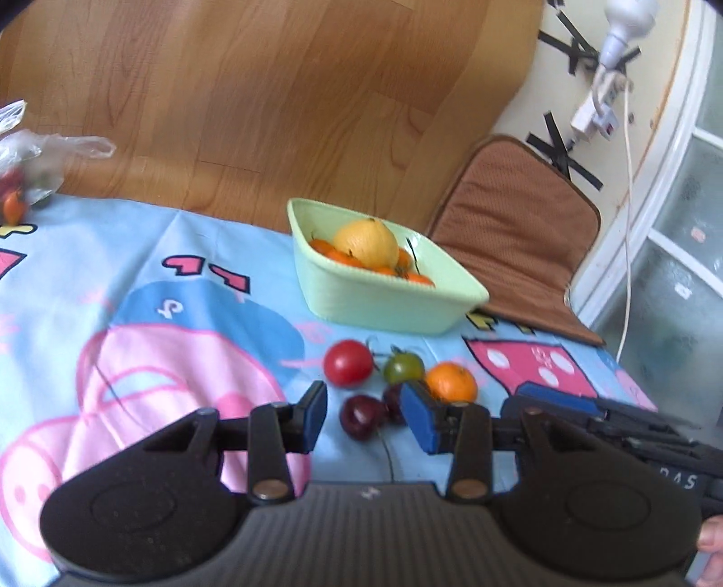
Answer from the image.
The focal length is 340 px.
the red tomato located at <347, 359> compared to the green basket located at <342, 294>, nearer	The red tomato.
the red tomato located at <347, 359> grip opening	0.030 m.
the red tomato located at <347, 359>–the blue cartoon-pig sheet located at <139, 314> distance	0.134 m.
